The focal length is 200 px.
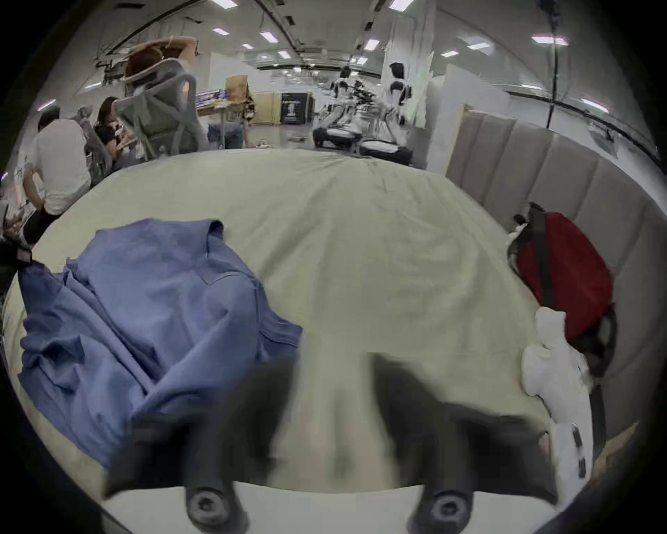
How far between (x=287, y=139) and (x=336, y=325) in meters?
4.378

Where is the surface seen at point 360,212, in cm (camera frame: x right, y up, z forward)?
(5.0, 10.0, 35.2)

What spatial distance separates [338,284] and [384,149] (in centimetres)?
256.5

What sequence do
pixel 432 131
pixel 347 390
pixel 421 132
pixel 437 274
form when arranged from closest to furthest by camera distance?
pixel 347 390
pixel 437 274
pixel 432 131
pixel 421 132

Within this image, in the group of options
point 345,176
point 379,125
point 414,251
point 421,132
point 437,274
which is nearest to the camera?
point 437,274

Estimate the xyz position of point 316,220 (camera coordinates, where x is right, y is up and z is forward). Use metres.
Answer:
(-0.027, 0.076, 0.314)

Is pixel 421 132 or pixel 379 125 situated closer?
pixel 421 132

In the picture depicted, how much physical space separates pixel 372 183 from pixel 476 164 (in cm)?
44.1

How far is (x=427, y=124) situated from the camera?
2.185 m

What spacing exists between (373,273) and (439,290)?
0.299 feet

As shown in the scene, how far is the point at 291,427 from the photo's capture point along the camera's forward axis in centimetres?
11.3

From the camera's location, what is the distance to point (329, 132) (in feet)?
9.107

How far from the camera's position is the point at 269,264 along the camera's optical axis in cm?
23.0

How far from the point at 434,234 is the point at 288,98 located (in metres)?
7.068

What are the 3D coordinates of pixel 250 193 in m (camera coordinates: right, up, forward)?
(-0.173, 0.152, 0.369)

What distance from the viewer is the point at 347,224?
12.44 inches

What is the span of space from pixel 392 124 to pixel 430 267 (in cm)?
267.4

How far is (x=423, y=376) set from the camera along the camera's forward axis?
0.493ft

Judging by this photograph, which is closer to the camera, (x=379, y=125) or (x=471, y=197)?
(x=471, y=197)

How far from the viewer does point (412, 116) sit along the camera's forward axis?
2268mm

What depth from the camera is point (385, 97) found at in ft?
5.764

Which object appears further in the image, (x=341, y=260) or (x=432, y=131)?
(x=432, y=131)

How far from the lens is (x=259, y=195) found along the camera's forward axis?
0.367 metres
